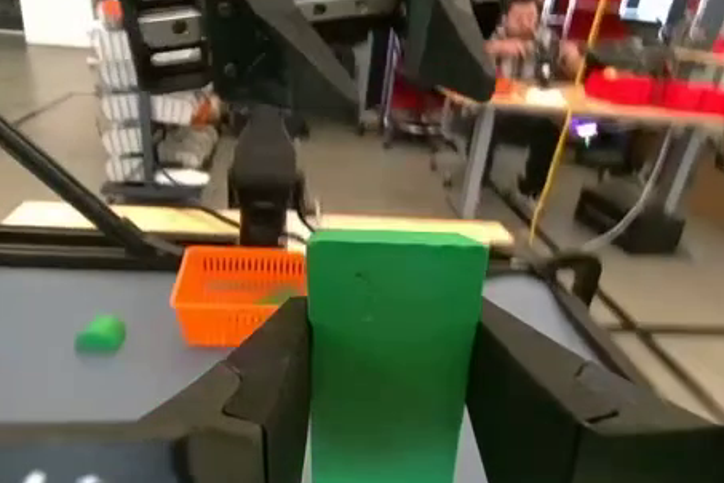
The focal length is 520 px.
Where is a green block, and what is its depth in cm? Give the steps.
Pixel: (103, 336)
Endpoints: (79, 334), (125, 334)
Size in pixels = 125 - 79 = 46 px
Actual size ≈ 4.0 cm
Depth = focal length × actual size / size in pixels = 520 × 4.0 / 46 = 45.2 cm
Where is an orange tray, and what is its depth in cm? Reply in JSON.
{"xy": [235, 283], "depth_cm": 57.4}
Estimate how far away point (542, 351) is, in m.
0.077
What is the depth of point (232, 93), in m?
0.220
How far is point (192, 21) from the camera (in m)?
0.210
